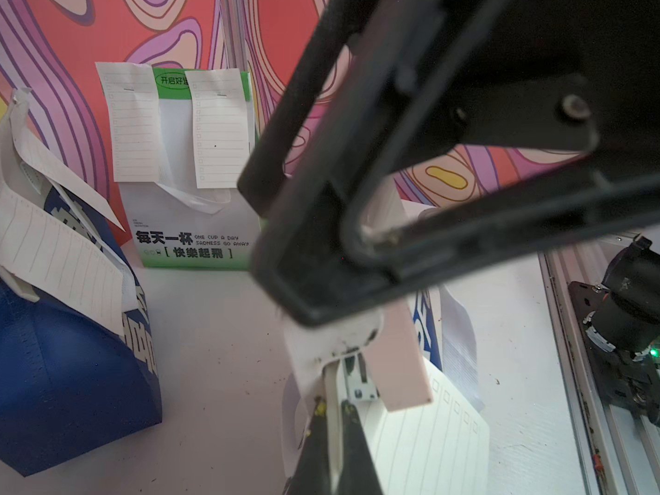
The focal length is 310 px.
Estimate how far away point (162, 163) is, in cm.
42.2
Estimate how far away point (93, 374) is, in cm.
25.4
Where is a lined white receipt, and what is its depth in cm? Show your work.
Location: (215, 86)
Edge pixels: (192, 131), (247, 125)
Apparent size = sqrt((247 - 192)^2 + (131 - 125)^2) = 55 px
Real size: about 7.2 cm
Depth = focal length * real size / apparent size = 310 * 7.2 / 55 = 40.6 cm
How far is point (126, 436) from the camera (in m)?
0.32
